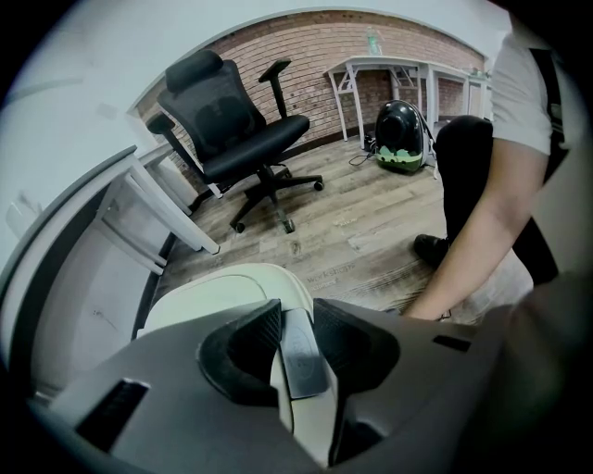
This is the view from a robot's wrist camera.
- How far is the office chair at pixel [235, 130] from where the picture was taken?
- 27.9in
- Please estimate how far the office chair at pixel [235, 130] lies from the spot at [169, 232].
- 48.6in
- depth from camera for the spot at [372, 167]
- 34.6in
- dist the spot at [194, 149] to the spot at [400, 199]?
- 74.2in
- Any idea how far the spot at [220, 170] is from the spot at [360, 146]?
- 50.3in
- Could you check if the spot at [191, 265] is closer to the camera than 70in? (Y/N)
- Y
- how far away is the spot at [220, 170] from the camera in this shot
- 17.3in
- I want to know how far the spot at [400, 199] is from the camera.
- 24.6in
